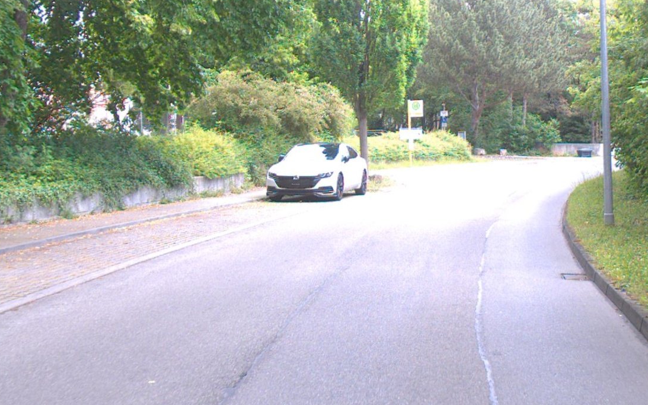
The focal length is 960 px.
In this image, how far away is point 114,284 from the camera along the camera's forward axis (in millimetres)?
10395

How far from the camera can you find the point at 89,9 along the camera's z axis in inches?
934

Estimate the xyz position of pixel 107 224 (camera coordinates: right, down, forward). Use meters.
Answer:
(-3.67, 0.34, 16.71)

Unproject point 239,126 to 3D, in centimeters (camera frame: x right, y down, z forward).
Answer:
(-270, -233, 3075)

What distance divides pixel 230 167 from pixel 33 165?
850cm

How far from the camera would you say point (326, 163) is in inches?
948

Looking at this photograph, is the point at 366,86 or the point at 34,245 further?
the point at 366,86

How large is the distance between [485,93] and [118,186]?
2248 inches

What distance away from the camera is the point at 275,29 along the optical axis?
21924 mm

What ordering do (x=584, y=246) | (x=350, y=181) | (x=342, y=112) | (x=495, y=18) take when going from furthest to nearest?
(x=495, y=18) > (x=342, y=112) > (x=350, y=181) > (x=584, y=246)

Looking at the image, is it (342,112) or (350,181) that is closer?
(350,181)

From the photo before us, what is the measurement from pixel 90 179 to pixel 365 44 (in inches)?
505

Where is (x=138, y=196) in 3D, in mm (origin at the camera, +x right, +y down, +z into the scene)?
(-3978, -138, 21026)

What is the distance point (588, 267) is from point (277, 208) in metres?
10.3

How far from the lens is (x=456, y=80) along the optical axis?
70.9 metres

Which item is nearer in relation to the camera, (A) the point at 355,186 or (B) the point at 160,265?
(B) the point at 160,265

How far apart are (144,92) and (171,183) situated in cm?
313

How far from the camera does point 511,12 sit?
71.1 m

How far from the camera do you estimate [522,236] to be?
15827 millimetres

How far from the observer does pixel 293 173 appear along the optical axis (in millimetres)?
23753

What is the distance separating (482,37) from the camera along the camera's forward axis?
68652 mm

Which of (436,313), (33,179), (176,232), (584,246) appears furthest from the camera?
(33,179)

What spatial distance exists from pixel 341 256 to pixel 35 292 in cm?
450
